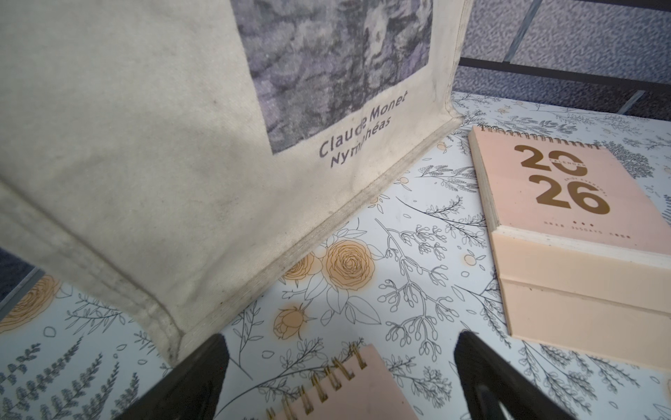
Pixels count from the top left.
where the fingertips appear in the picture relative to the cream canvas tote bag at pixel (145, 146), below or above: Below.
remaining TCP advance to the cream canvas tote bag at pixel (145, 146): 0.02 m.
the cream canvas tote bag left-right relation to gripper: Left.
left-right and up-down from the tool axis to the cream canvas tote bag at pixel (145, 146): 0.07 m left; 0.07 m up.
